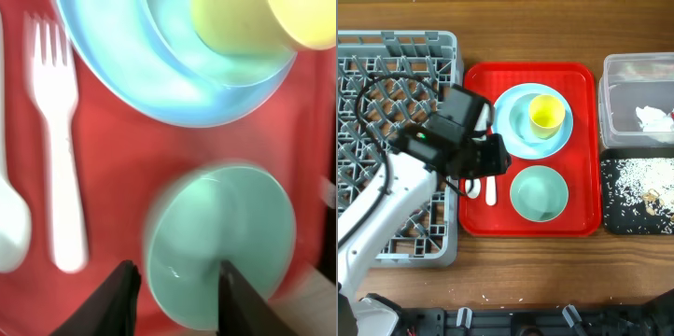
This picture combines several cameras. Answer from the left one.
Measured left/right from the fingertips, the blue-green bowl at (234, 243) sits two inches to the right.
The axial distance from the jaws to the blue-green bowl at (234, 243) is five inches.
